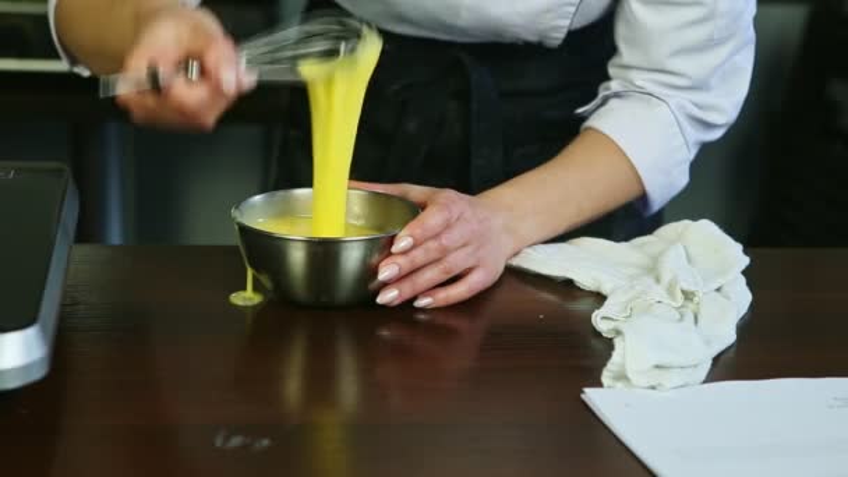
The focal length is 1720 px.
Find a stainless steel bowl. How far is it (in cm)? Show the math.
Location: (320, 254)
Endpoints: (241, 251), (391, 243)
Size in the image = √((391 - 241)² + (251 - 243)²) = 150 px
Actual size ≈ 13.6 cm
Distance = focal length · actual size / size in the image = 1720 · 13.6 / 150 = 155.9 cm
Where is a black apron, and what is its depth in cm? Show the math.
Location: (470, 117)
Endpoints: (286, 129), (593, 98)
Size in the image = √((593 - 286)² + (129 - 98)²) = 309 px
Actual size ≈ 36.5 cm
Distance = focal length · actual size / size in the image = 1720 · 36.5 / 309 = 203.2 cm
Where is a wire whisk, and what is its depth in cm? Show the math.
Location: (261, 53)
Endpoints: (99, 92), (367, 28)
Size in the image = √((367 - 99)² + (92 - 28)²) = 276 px
Actual size ≈ 27.1 cm
Distance = focal length · actual size / size in the image = 1720 · 27.1 / 276 = 168.9 cm
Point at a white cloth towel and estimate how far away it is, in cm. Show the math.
Location: (657, 299)
Endpoints: (515, 257), (735, 321)
Size in the image = √((735 - 515)² + (321 - 257)²) = 229 px
Actual size ≈ 21.5 cm
Distance = focal length · actual size / size in the image = 1720 · 21.5 / 229 = 161.5 cm
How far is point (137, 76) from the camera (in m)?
1.529
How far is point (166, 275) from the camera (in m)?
1.649
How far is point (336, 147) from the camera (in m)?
1.648
